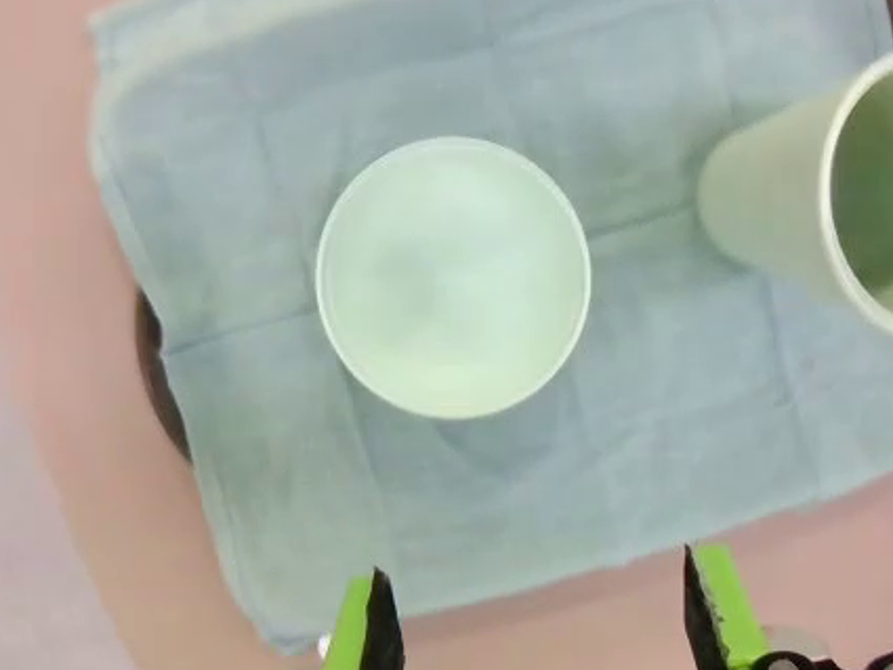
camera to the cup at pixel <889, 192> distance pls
approximately 28.6 centimetres
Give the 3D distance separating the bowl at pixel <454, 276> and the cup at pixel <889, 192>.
approximately 19.8 centimetres
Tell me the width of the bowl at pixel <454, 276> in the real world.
approximately 11.6 centimetres
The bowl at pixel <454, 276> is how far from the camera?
approximately 35.5 centimetres
